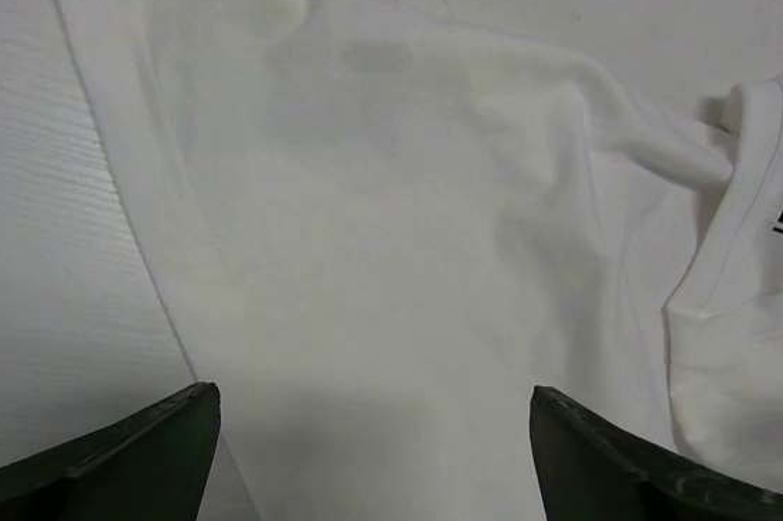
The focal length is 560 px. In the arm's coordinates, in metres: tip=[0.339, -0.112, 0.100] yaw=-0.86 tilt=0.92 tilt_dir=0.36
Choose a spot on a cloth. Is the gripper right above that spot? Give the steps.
Cloth: at (407, 217)
Going straight down, the gripper lands at: (294, 367)
Offset right in the image: about 0.048 m
Offset up in the image: about 0.064 m
Image right, in the arm's axes = (cos(yaw), sin(yaw)) = (cos(-0.86), sin(-0.86)) = (0.652, -0.758)
Image up, in the arm's axes = (-sin(yaw), cos(yaw)) = (0.758, 0.652)
Move = offset right * image right + offset up * image up = 0.048 * (0.652, -0.758) + 0.064 * (0.758, 0.652) = (0.080, 0.005) m
Target = tip + move = (0.339, -0.112) + (0.080, 0.005) = (0.419, -0.107) m
Distance to move = sqrt(0.080^2 + 0.005^2) = 0.080 m
Lined up (within 0.02 m)? 0.080 >= 0.02, so no
